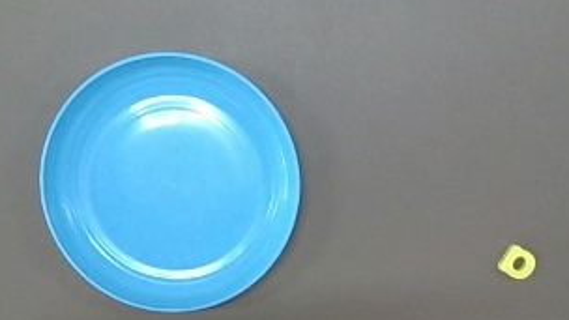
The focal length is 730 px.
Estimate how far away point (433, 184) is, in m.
0.575
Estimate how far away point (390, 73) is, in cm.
56.4
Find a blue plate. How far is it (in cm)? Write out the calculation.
Pixel: (171, 178)
Edge pixels: (170, 53), (170, 311)
Span in the image = 311 − 53 = 258 px
True span ≈ 19.7 cm
Distance from the camera = focal length × true span / span in the image = 730 × 19.7 / 258 = 55.7 cm
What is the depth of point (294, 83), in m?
0.565
